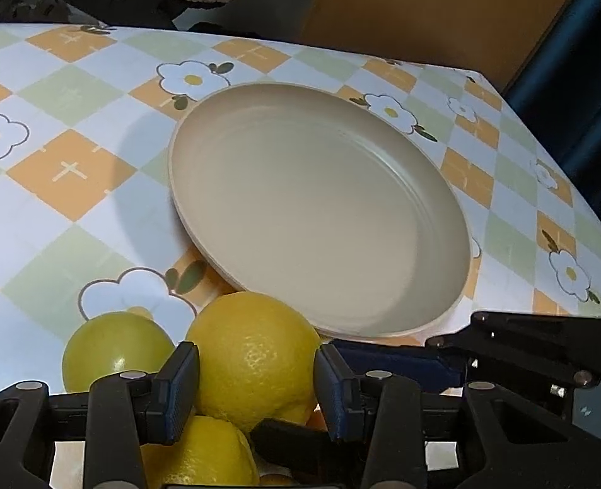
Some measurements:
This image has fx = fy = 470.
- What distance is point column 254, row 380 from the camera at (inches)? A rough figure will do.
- Maybe 6 in.
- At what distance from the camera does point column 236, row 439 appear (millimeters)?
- Its depth is about 149 mm.
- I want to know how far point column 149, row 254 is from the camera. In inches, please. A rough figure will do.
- 9 in, roughly.
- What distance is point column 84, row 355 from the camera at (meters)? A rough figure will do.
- It's 0.15 m away.
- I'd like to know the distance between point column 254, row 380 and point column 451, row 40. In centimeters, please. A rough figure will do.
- Just about 60 cm.
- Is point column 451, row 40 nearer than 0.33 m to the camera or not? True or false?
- False
